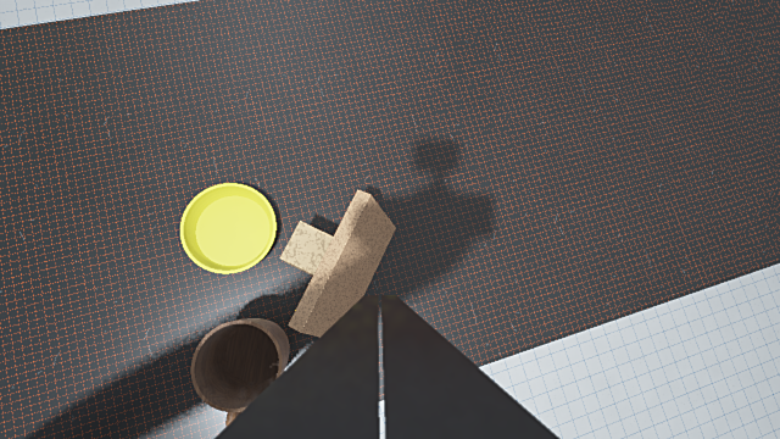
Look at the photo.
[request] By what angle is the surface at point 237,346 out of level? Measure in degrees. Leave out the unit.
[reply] 0
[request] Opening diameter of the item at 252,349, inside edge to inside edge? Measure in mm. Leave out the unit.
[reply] 79
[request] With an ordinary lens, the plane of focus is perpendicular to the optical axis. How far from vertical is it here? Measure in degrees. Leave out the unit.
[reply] 77
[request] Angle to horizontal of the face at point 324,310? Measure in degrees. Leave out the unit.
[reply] 64
